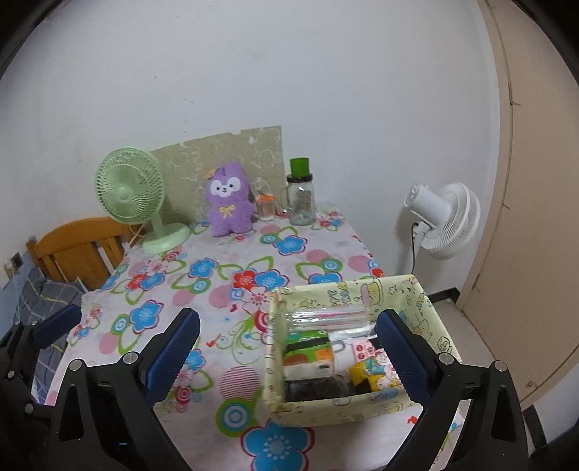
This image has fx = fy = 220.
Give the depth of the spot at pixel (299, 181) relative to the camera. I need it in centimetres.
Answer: ~57.6 centimetres
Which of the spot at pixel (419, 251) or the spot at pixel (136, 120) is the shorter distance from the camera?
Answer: The spot at pixel (136, 120)
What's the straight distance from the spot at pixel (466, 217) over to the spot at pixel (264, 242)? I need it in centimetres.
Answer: ~61.5 centimetres
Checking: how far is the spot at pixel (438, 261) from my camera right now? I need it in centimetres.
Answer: ~98.5 centimetres
